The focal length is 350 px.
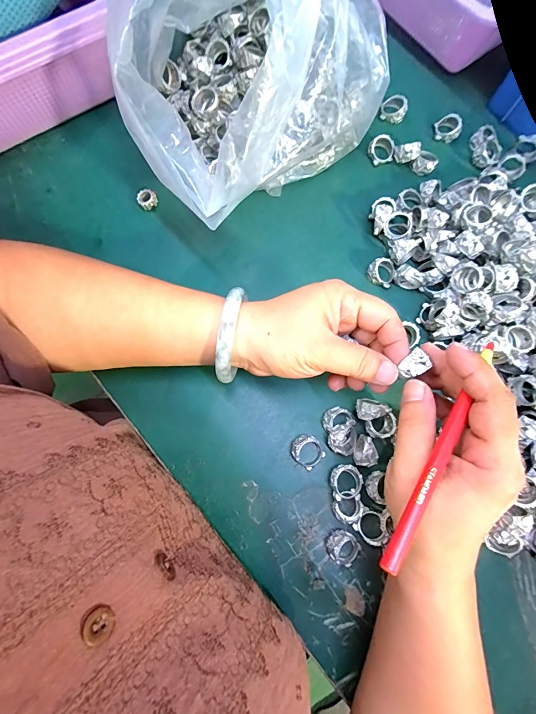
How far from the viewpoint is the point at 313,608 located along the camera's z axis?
259 millimetres

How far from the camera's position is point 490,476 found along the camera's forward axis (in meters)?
0.18

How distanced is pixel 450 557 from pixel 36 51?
1.403ft

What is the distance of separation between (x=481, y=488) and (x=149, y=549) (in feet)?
0.55

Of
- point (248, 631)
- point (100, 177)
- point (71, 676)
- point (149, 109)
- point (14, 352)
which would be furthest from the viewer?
point (100, 177)

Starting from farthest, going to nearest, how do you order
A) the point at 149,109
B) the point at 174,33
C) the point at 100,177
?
the point at 100,177 > the point at 174,33 > the point at 149,109

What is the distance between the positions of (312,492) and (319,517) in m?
0.02

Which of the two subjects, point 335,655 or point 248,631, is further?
point 335,655

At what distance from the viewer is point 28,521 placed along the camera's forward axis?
0.450 ft

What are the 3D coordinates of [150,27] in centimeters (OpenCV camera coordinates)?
(-8.5, -23.7, 25.0)

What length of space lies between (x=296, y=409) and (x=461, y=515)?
0.14 meters

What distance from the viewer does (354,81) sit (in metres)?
0.27

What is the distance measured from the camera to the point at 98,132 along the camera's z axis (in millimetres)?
337

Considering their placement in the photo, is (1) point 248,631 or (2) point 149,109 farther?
(2) point 149,109

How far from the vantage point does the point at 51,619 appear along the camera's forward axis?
13.1 cm

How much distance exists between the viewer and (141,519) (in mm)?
173

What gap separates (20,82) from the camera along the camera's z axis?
0.868 ft

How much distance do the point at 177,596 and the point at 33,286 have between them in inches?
7.99

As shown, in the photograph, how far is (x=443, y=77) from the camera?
36.8cm

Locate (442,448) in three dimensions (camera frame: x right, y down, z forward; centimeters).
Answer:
(9.5, 5.0, 19.1)

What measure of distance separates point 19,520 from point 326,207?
12.84 inches

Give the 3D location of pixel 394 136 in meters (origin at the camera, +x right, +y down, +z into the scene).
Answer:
(0.131, -0.228, 0.360)

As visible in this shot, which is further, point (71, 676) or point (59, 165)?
point (59, 165)
